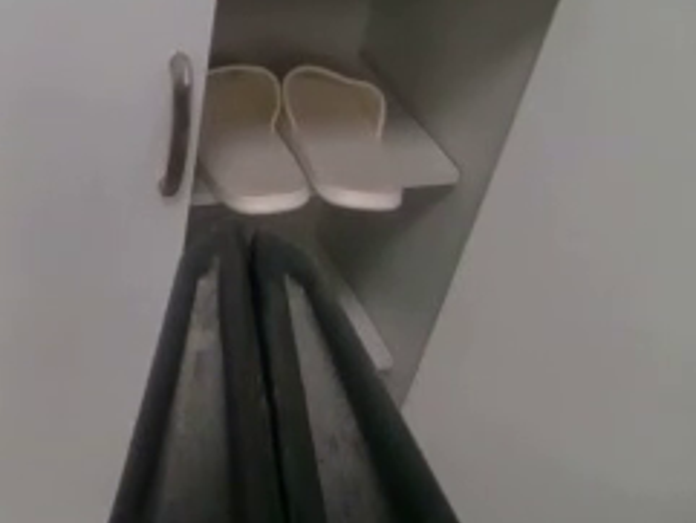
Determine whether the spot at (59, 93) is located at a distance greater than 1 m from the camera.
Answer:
No.
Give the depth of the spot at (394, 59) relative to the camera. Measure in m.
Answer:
0.817 m.
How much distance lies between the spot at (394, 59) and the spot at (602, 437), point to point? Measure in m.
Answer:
0.344 m.
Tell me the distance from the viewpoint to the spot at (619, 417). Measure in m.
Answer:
0.699 m.
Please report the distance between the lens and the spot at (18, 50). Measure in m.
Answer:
0.444 m.
